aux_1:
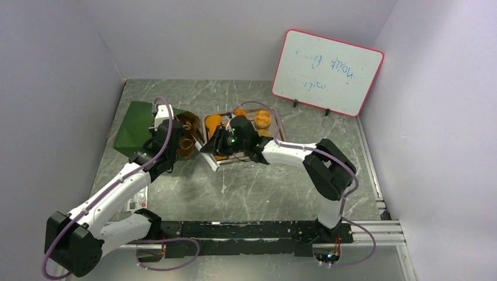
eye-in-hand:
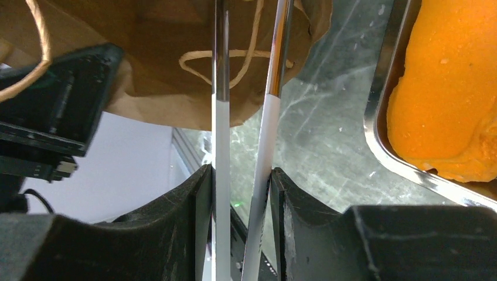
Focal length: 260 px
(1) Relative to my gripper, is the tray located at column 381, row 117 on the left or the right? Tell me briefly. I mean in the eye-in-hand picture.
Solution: Should be right.
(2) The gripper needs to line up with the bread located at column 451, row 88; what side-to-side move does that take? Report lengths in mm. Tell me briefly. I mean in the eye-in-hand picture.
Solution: About 107 mm to the right.
